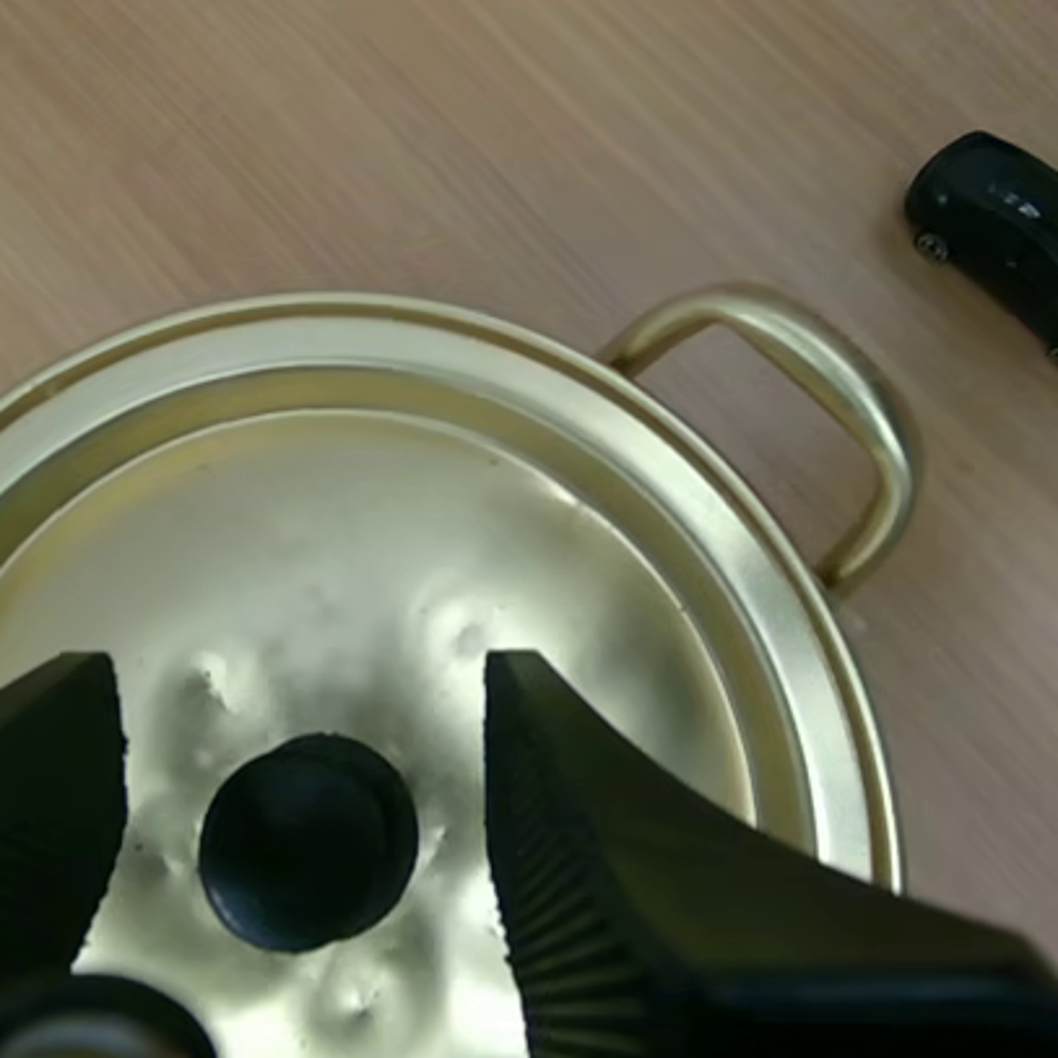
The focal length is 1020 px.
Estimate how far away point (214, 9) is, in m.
0.278
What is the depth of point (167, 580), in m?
0.168
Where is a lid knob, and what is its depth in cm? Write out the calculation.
Position in the image: (310, 835)
Endpoints: (262, 754), (353, 935)
Apparent size = √((353 − 262)² + (935 − 754)²) = 203 px
Physical size ≈ 2.6 cm
Distance from the camera = focal length × physical size ÷ apparent size = 1020 × 2.6 ÷ 203 = 13.1 cm
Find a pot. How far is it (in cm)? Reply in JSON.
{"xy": [804, 596], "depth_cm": 15.9}
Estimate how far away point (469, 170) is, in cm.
26.3
